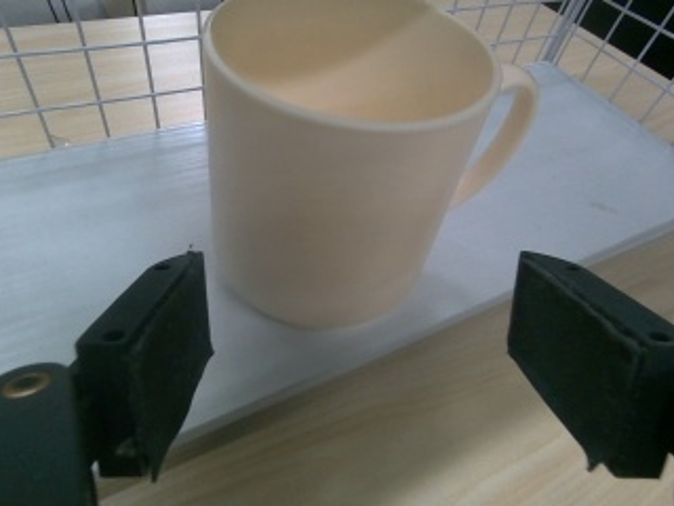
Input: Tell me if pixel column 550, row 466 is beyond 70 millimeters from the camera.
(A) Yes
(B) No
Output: (A)
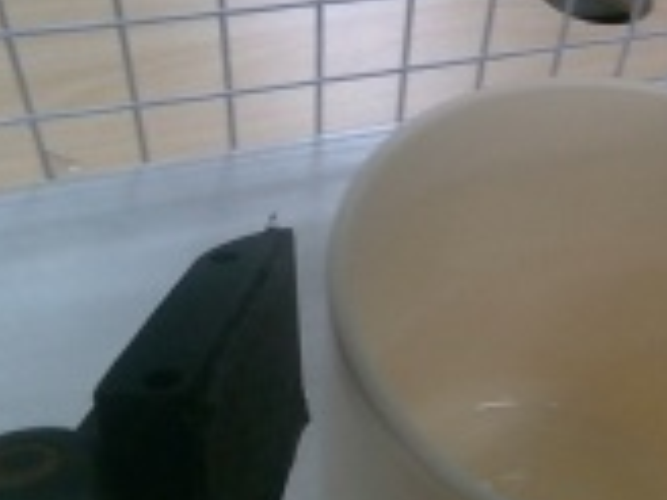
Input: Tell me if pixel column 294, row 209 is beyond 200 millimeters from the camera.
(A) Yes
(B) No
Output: (A)
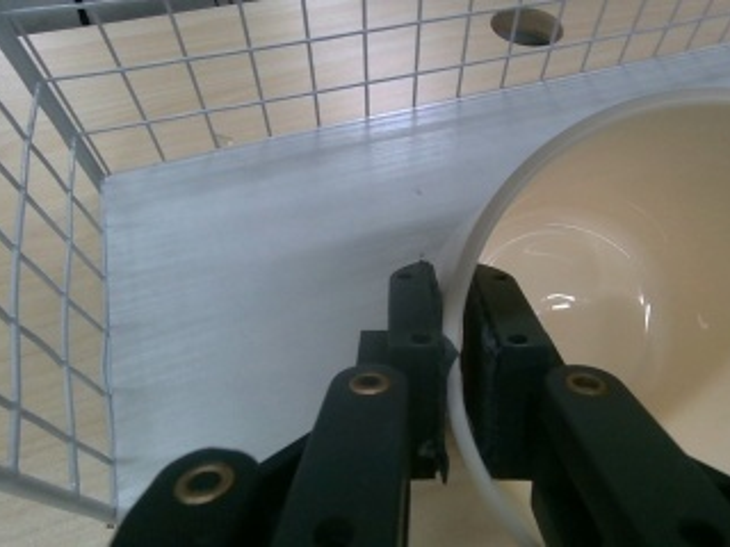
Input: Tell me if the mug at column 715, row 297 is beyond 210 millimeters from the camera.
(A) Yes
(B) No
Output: (B)
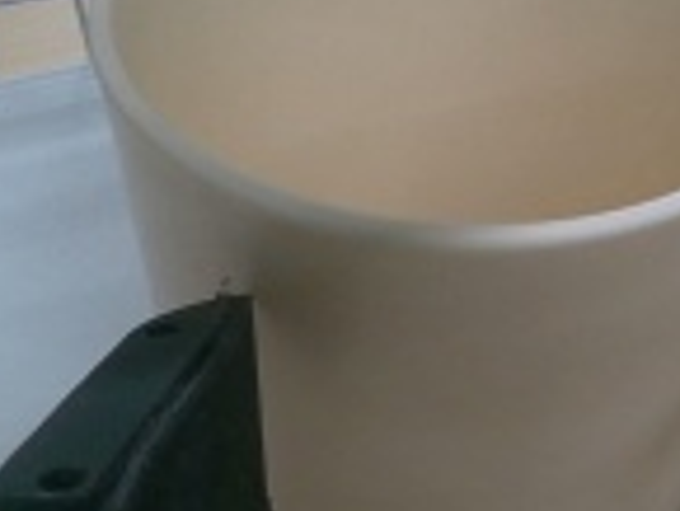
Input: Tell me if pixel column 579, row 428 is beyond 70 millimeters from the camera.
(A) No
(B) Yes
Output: (B)
